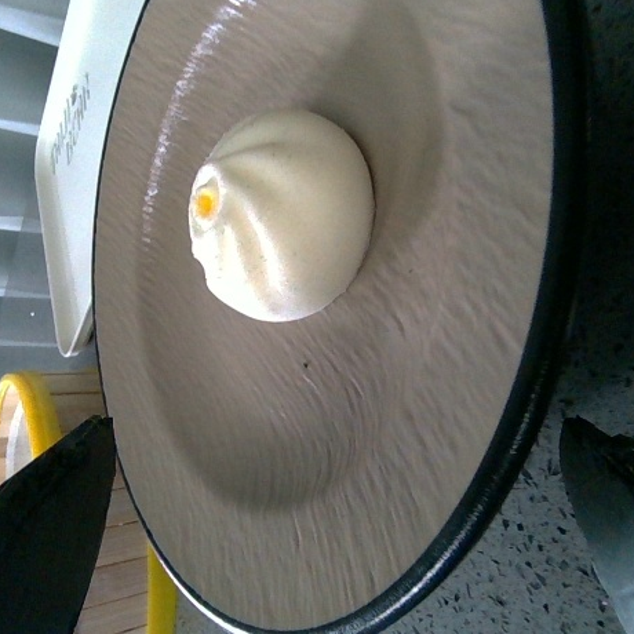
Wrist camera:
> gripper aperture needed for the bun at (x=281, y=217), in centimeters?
4.9 centimeters
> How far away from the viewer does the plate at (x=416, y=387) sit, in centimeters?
11.0 centimeters
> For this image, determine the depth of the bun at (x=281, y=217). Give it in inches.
5.2 inches
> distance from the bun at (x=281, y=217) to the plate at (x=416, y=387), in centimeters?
5.1 centimeters
